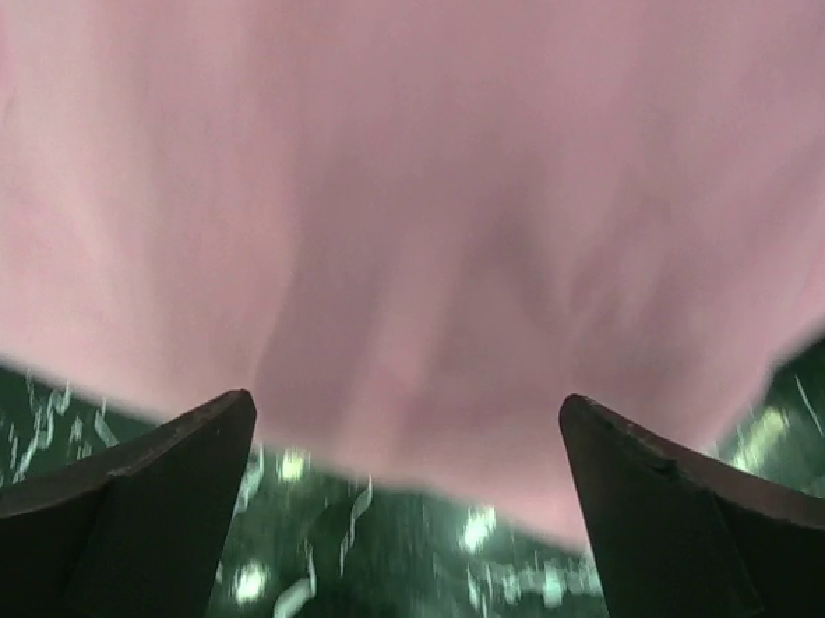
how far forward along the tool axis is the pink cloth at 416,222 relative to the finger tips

The pink cloth at 416,222: 0.051 metres.

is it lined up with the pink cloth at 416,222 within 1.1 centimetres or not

No.

